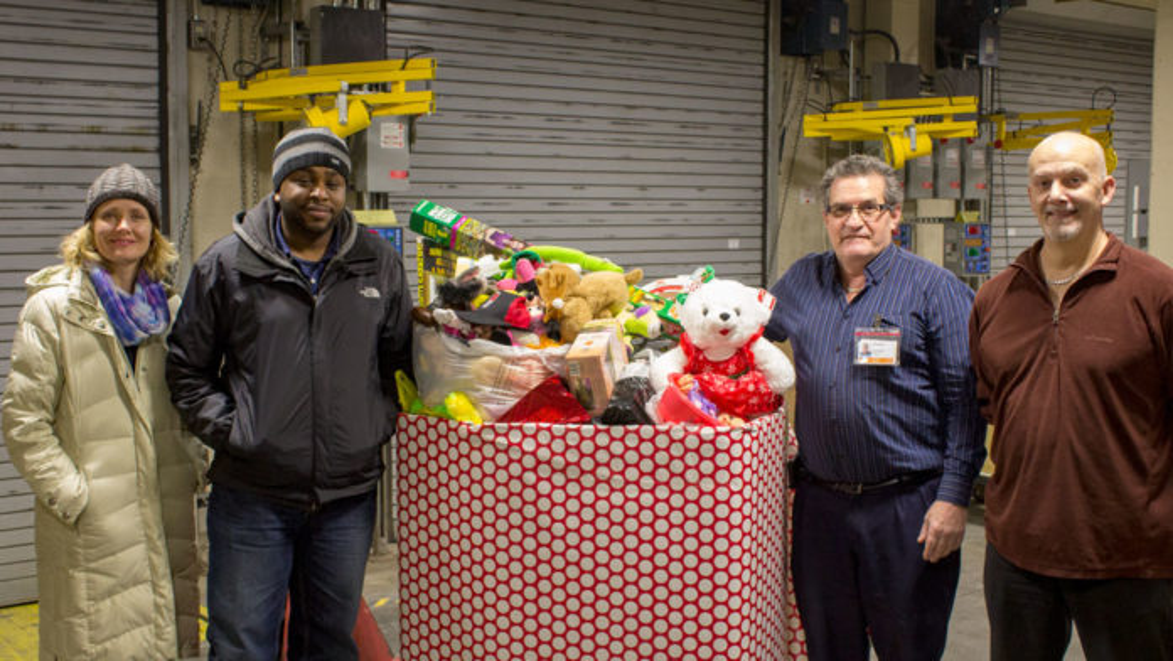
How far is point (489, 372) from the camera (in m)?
2.447
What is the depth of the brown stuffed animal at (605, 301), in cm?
257.6
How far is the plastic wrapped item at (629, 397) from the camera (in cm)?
236.5
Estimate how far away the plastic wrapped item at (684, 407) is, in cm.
231.8
